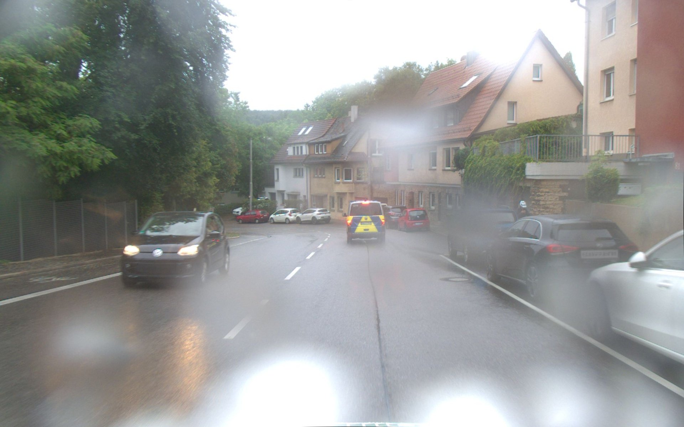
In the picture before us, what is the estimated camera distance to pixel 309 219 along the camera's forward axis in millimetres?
58032

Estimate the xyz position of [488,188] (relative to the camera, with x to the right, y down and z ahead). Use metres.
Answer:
(6.77, -0.97, 27.62)

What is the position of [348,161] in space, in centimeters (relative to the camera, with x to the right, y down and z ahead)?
(13, -462, 5722)

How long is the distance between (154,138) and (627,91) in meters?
19.7

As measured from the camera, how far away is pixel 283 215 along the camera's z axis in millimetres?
61406

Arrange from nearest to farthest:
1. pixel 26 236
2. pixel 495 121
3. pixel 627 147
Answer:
pixel 26 236, pixel 627 147, pixel 495 121

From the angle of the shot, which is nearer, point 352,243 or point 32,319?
point 32,319

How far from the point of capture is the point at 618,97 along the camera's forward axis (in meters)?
25.8

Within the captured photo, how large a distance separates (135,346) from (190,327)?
1239 millimetres

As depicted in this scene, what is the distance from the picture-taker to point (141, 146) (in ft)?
61.9

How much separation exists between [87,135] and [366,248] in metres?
11.3

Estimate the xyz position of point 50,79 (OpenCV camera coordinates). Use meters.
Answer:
(-8.22, -3.44, 15.92)

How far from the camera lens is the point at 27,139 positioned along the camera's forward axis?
14.5 m

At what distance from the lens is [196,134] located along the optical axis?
20980mm

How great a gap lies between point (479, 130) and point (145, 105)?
22945mm

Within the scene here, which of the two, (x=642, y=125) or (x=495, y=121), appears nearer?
(x=642, y=125)

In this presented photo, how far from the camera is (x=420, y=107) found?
46.6 m

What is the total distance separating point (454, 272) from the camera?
14.6m

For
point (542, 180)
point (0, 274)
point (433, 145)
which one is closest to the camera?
point (0, 274)

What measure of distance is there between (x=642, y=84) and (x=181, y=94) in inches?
645

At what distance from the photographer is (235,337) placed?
22.8 ft

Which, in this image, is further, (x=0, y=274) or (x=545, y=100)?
(x=545, y=100)

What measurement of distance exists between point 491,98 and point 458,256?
21.0 meters
